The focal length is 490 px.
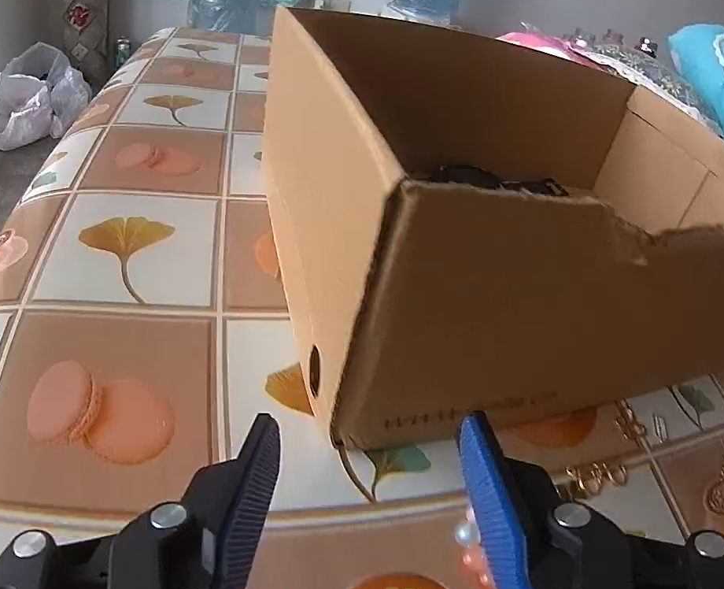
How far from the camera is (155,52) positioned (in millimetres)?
483

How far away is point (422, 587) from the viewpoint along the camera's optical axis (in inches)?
5.52

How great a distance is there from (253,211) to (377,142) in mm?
180

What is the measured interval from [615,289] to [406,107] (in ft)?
0.711

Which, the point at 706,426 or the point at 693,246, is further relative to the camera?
the point at 706,426

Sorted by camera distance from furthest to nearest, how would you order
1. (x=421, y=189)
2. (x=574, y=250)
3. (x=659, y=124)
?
(x=659, y=124)
(x=574, y=250)
(x=421, y=189)

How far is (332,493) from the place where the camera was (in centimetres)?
16.2

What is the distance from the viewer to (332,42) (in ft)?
0.872

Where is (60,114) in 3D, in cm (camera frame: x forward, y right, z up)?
(122.3, -94.7, 56.8)

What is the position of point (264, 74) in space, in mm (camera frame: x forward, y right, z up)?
(473, -105, 236)

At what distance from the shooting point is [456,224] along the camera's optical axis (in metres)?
0.105

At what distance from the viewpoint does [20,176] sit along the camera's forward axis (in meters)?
1.057

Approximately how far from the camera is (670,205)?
1.047ft

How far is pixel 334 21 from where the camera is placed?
0.257 meters

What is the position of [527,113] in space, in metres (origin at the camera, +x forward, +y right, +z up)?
(0.335, 0.125, 0.138)

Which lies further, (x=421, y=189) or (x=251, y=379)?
(x=251, y=379)

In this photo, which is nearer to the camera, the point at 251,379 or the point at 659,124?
the point at 251,379

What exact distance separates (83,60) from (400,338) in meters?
1.915

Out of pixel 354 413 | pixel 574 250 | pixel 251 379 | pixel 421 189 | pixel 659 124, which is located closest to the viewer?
pixel 421 189

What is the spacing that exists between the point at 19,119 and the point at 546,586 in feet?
5.104

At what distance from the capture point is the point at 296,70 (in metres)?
0.193

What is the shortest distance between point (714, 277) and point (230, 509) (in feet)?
0.612

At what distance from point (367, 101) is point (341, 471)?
230mm
